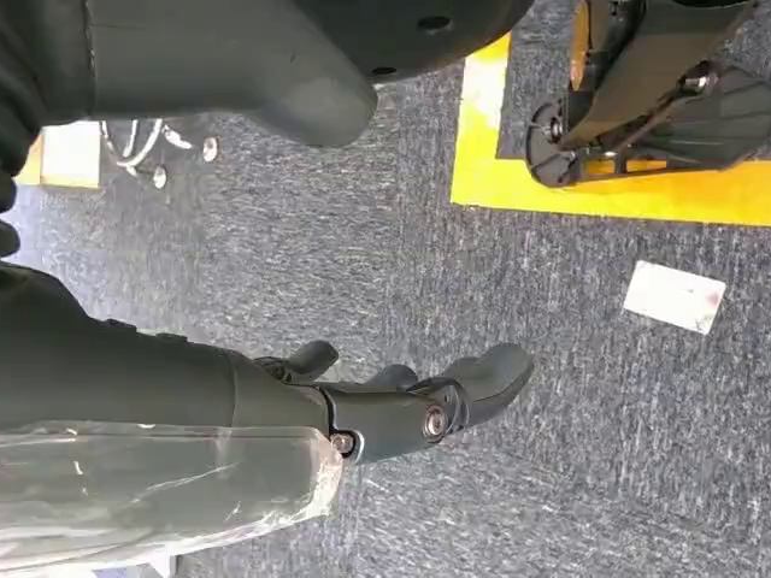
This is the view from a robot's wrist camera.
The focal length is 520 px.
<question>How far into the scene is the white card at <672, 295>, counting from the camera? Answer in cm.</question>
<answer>The camera is 52.7 cm from the white card at <672, 295>.</answer>
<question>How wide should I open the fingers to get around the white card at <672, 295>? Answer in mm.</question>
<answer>roughly 53 mm</answer>
